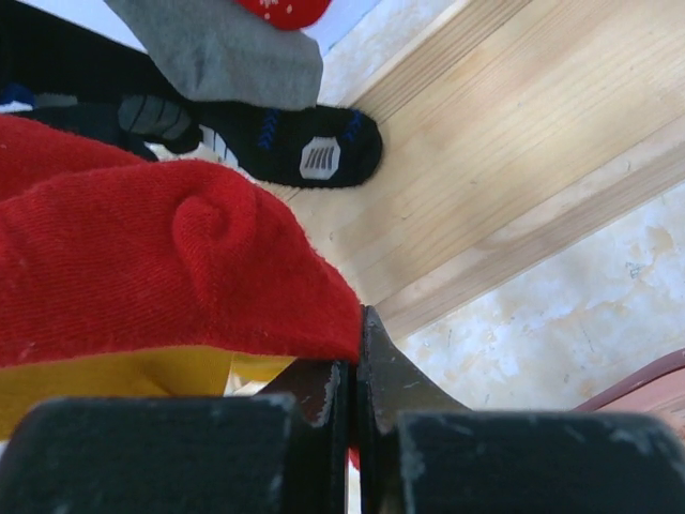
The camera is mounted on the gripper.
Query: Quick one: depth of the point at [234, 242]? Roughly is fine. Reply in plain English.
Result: Depth: 10 centimetres.
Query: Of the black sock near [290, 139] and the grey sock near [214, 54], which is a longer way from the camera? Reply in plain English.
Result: The black sock is the farther one.
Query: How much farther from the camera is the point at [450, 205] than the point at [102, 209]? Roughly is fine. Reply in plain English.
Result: Estimated 32 centimetres.
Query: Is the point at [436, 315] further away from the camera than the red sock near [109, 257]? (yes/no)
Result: yes
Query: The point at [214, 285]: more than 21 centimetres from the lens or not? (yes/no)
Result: no
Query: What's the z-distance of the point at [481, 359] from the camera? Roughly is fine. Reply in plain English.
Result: 36 centimetres, roughly.
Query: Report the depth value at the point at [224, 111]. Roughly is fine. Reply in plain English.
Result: That's 39 centimetres.
